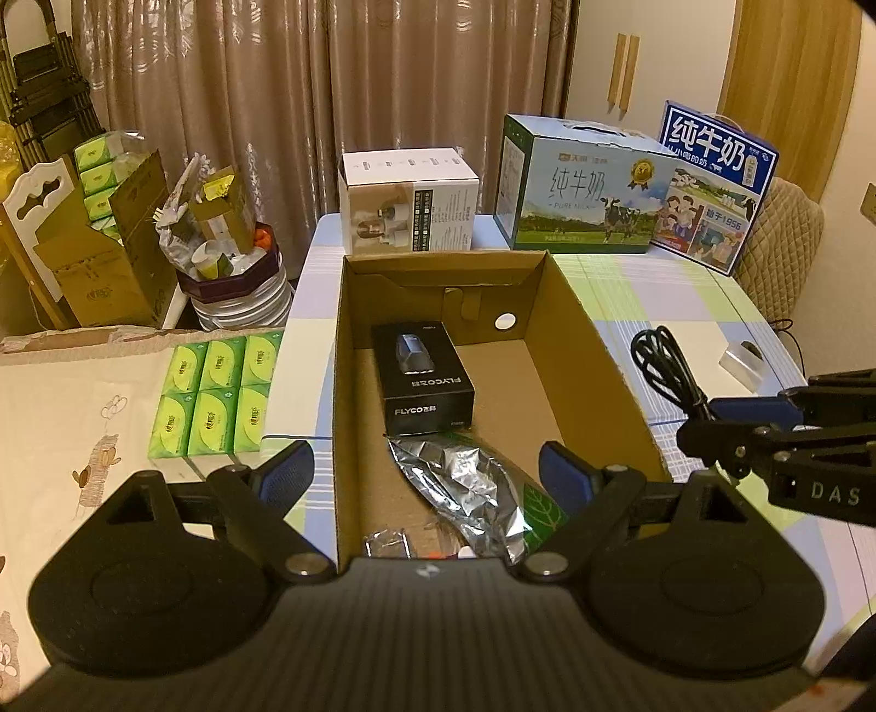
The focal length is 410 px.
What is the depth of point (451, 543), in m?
0.307
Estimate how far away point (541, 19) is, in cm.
100.4
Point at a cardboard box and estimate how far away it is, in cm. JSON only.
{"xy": [409, 199], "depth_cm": 52.7}
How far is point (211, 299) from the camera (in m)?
0.976
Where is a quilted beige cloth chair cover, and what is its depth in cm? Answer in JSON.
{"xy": [773, 265], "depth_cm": 73.5}
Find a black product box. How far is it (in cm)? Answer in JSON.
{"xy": [427, 389], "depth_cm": 35.4}
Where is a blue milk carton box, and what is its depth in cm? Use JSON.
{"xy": [716, 194], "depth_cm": 56.7}
